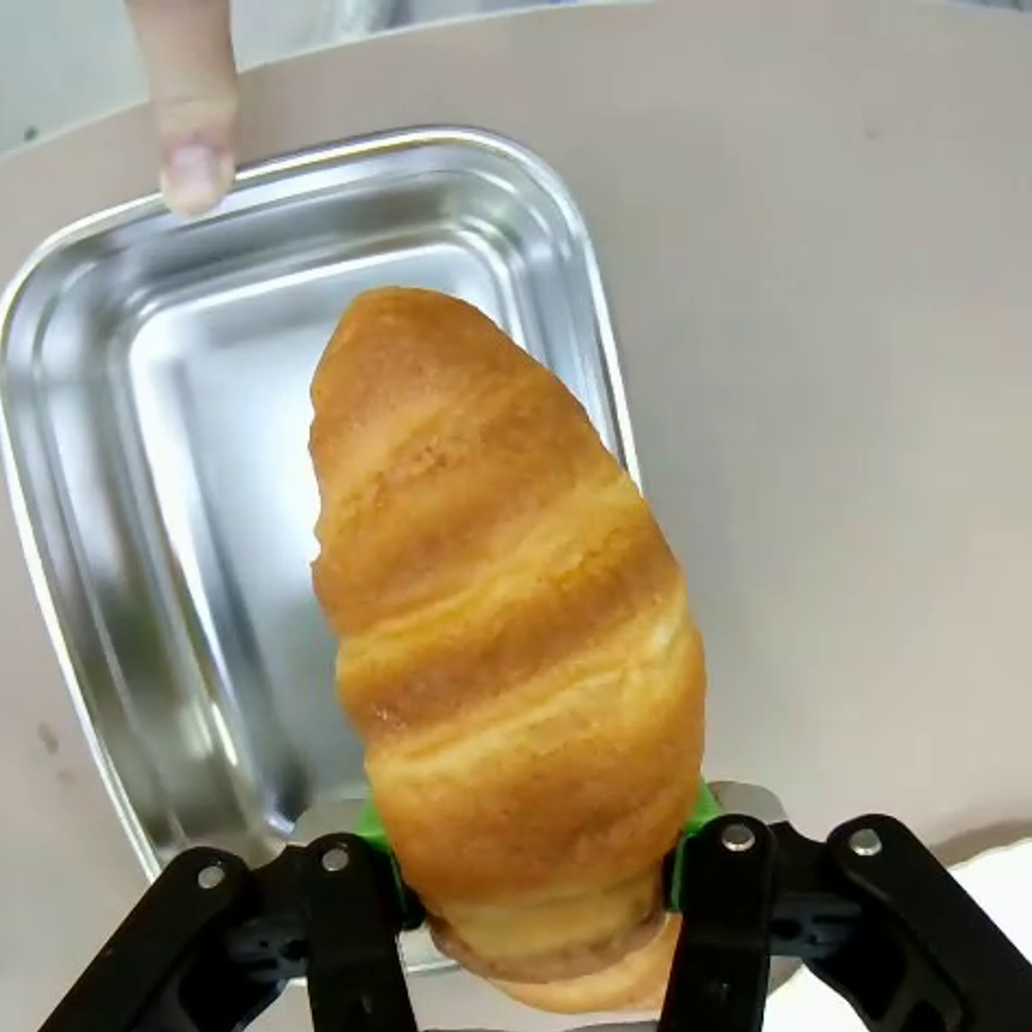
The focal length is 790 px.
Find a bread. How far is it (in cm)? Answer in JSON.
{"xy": [500, 583], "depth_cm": 10.0}
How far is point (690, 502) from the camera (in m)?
0.210
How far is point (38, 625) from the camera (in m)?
0.208
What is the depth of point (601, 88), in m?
0.185
